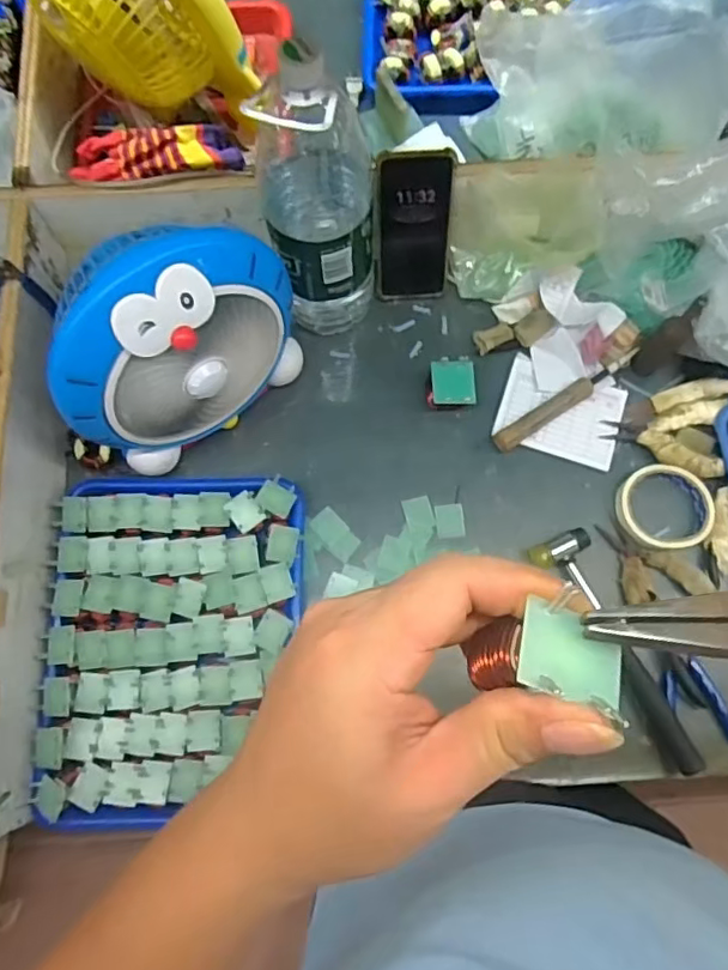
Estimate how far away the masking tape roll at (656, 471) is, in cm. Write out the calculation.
Edge pixels: (614, 508), (715, 509)
True size parallel to the image plane ≈ 10.6 cm
Size in the image = √((715 − 614)² + (509 − 508)²) = 101 px
Focal length ≈ 670 px
Distance from the camera = focal length × true size / size in the image = 670 × 10.6 / 101 = 70.3 cm
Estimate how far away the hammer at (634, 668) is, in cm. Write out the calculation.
Edge pixels: (548, 539), (705, 769)
True size parallel to the image plane ≈ 27.4 cm
Size in the image = √((705 − 548)² + (769 − 539)²) = 278 px
Distance from the camera = focal length × true size / size in the image = 670 × 27.4 / 278 = 66.0 cm
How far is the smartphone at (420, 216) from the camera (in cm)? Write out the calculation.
Edge pixels: (415, 151), (412, 299)
True size parallel to the image plane ≈ 16.1 cm
Size in the image = √((415 − 412)² + (299 − 151)²) = 148 px
Distance from the camera = focal length × true size / size in the image = 670 × 16.1 / 148 = 72.9 cm
